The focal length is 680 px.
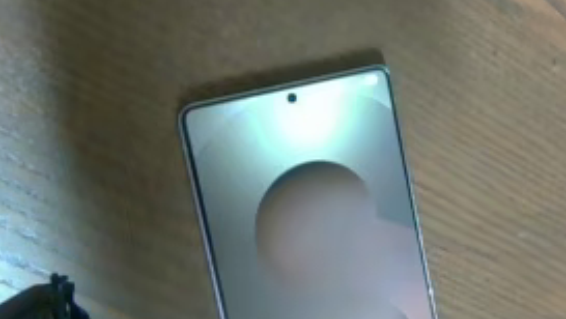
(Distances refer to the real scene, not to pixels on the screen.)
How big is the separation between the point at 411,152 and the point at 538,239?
0.246ft

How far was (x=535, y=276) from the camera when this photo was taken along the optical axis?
28.7 centimetres

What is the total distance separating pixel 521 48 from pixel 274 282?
14.2 cm

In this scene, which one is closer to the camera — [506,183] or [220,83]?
[220,83]

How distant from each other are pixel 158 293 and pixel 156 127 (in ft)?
0.18

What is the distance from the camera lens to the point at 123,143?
0.23 m

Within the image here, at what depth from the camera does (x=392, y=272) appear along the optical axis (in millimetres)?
254

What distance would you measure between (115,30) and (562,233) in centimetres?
20.4

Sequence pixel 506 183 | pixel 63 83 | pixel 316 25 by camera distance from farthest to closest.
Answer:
1. pixel 506 183
2. pixel 316 25
3. pixel 63 83

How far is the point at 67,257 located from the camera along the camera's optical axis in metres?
0.23

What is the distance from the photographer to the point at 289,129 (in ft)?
0.78

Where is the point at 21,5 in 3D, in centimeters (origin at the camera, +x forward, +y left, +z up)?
(21.8, 7.9, 4.8)

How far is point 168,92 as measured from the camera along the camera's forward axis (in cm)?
23.4

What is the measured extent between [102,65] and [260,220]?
2.86 inches

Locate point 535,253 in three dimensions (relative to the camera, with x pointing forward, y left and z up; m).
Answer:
(0.286, -0.110, -0.042)

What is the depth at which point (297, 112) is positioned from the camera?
23.8 centimetres

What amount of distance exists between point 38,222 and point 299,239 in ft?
0.27

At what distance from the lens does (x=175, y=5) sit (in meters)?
0.23

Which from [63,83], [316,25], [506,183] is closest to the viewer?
[63,83]

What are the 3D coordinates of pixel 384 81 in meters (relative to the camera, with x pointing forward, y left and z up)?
(0.247, -0.038, 0.029)

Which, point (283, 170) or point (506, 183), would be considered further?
point (506, 183)

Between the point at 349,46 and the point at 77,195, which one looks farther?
the point at 349,46

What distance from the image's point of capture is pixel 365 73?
0.807 ft
